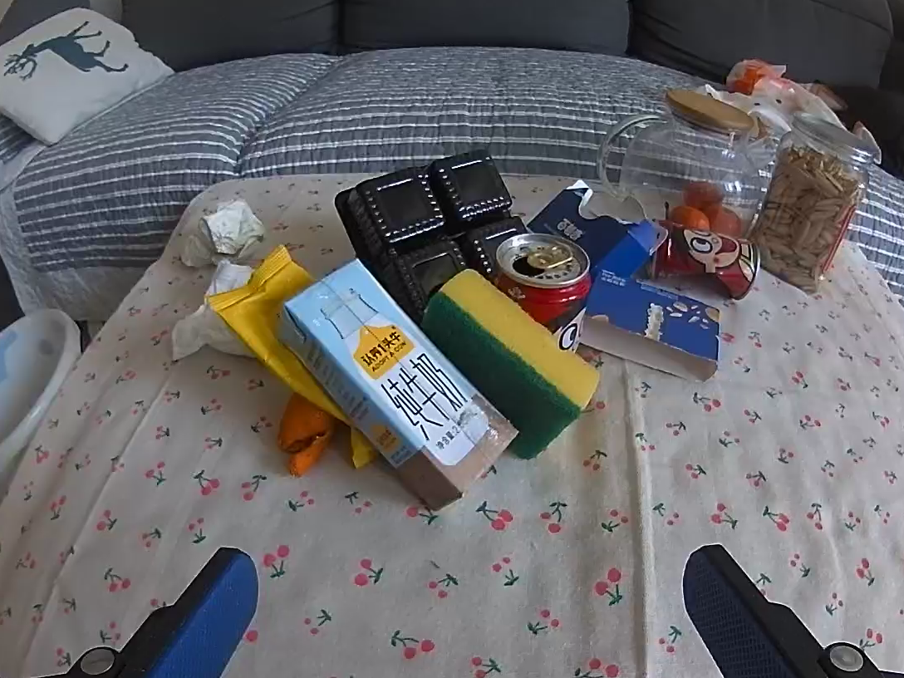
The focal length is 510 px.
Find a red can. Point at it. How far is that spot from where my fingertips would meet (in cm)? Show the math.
Where the fingertips would meet: pixel (477, 546), depth ≈ 12.9 cm
Red can: pixel (541, 272), depth ≈ 25.1 cm
Ahead = object depth - fingertip depth = 25.1 - 12.9 = 12.2 cm
Right of the fingertips ≈ 3.3 cm
Down from the fingertips ≈ -10.4 cm
Straight-line distance = sqrt(ahead^2 + right^2 + down^2) = sqrt(12.2^2 + 3.3^2 + (-10.4)^2) = 16.4 cm
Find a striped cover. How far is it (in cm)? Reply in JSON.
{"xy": [102, 197], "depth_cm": 53.0}
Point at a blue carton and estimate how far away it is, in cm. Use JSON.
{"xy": [646, 325], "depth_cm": 30.5}
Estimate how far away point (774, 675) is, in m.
0.07
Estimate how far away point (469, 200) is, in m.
0.32
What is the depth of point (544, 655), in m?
0.20
